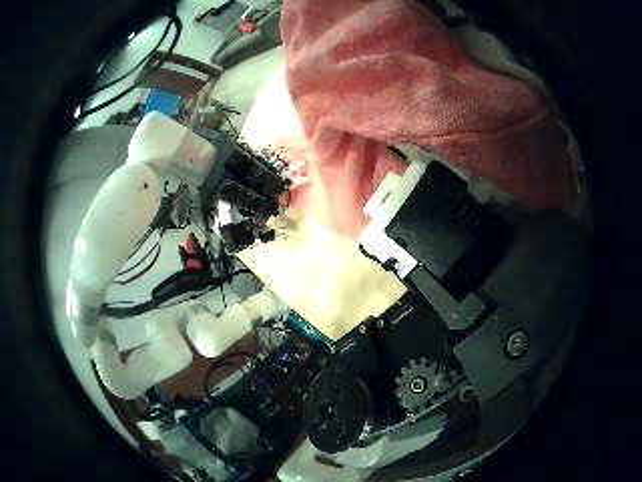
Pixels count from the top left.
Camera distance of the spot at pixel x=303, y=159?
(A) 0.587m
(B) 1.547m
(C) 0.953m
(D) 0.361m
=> (D)
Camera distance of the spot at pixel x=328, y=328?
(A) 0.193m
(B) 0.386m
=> (B)
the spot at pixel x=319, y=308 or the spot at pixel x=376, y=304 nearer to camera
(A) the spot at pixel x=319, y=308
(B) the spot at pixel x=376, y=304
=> (B)
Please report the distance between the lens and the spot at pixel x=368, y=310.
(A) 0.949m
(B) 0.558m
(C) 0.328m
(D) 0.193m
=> (C)
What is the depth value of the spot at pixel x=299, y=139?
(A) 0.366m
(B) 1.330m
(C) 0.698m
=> (A)
